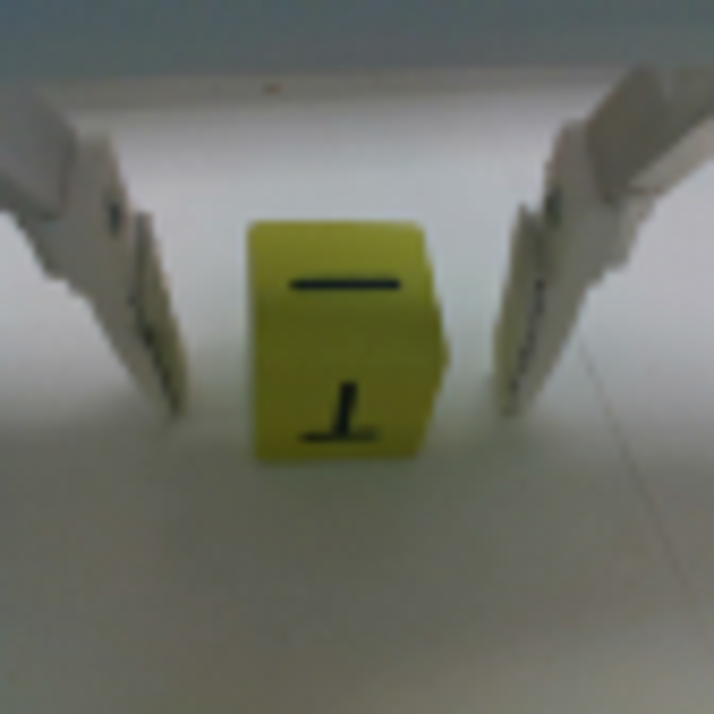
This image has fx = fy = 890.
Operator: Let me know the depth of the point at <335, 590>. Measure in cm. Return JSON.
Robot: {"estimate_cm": 16.2}
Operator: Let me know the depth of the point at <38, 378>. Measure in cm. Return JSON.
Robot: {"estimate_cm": 18.0}
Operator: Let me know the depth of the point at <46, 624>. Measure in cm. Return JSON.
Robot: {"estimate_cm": 15.3}
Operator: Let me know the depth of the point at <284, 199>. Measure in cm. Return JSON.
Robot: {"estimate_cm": 21.6}
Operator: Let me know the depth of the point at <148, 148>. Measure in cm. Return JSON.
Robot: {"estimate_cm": 22.1}
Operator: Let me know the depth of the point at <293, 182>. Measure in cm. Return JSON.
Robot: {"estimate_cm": 22.0}
